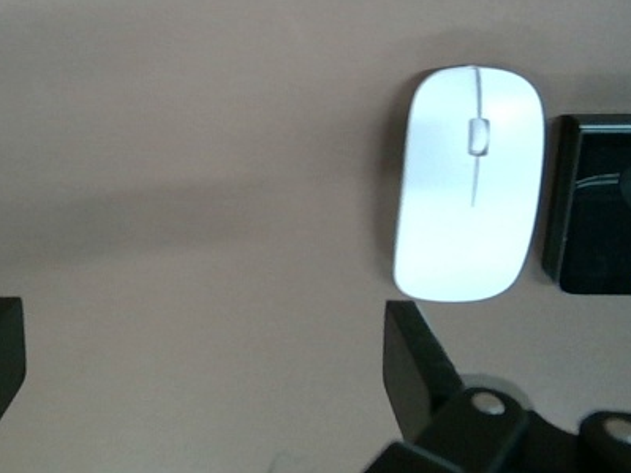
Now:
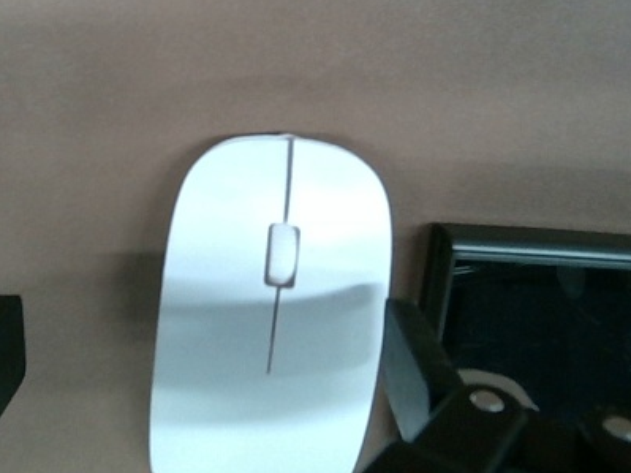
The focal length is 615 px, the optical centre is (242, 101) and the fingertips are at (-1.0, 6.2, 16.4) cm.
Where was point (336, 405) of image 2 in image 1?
[511, 228]
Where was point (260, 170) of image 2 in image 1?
[460, 87]
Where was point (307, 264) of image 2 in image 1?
[494, 141]
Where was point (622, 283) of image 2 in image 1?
out of view
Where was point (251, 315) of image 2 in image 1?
[461, 172]
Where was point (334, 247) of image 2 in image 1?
[510, 130]
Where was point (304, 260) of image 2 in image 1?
[492, 138]
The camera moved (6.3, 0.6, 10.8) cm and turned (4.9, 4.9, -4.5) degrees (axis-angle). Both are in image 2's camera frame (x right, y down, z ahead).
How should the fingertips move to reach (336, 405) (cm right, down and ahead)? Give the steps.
Match in image 1: (511, 228)
Lens distortion: small
Without the rotation = (511, 228) rotated by (-4.9, -4.9, 4.5) degrees = (443, 298)
Disparity in x = 443 - 336 = 107 px
Pixels from centre = 443 - 242 = 201 px
Depth = (focal length * move right - pixels from centre * move ahead) / disparity = (615 * 6.3 - 201 * 10.8) / 107 = (3874.5 - 2170.8) / 107 = 1703.7 / 107 = 15.9 cm
Right of the camera = (x - centre x) * depth / focal length = (336 - 242) * 15.9 / 615 = 2.4 cm
Down from the camera = (y - centre y) * depth / focal length = (405 - 101) * 15.9 / 615 = 7.9 cm
Offset = (right, down, depth) - fingertips = (2.4, 7.9, 15.9) - (-1.0, 6.2, 16.4) = (3.4, 1.7, -0.5) cm
Between the fingers? maybe
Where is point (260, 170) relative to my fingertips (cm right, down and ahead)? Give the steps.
Match in image 1: (460, 87)
Lens distortion: small
Without the rotation = (460, 87) rotated by (-4.9, -4.9, 4.5) degrees = (401, 154)
Disparity in x = 401 - 260 = 141 px
Pixels from centre = 401 - 242 = 159 px
Depth = (focal length * move right - pixels from centre * move ahead) / disparity = (615 * 6.3 - 159 * 10.8) / 141 = (3874.5 - 1717.2) / 141 = 2157.3 / 141 = 15.3 cm
Right of the camera = (x - centre x) * depth / focal length = (260 - 242) * 15.3 / 615 = 0.4 cm
Down from the camera = (y - centre y) * depth / focal length = (170 - 101) * 15.3 / 615 = 1.7 cm
Offset = (right, down, depth) - fingertips = (0.4, 1.7, 15.3) - (-1.0, 6.2, 16.4) = (1.4, -4.5, -1.1) cm
Between the fingers? no
